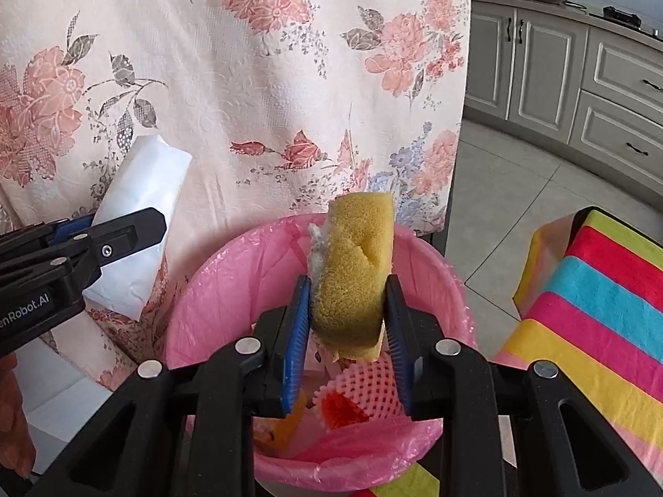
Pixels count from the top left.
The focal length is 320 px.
If the robot picked up the bright striped cloth seen at 616,287, which horizontal direction would it need to carry it to reach the pink bag seen at 252,276?

left

Looking at the picture, would you say the yellow sponge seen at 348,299 is left or right of the bright striped cloth seen at 616,287?

left

The yellow sponge stays put; to reach it, must the pink bag seen at 252,276 move farther from the camera or closer to it?

closer

What is the depth of the bright striped cloth seen at 616,287 relative to the yellow sponge, as seen from the camera: farther or closer?

farther

Is the yellow sponge narrow enough to fit between gripper fingers that open to 1 cm? True or false?

false

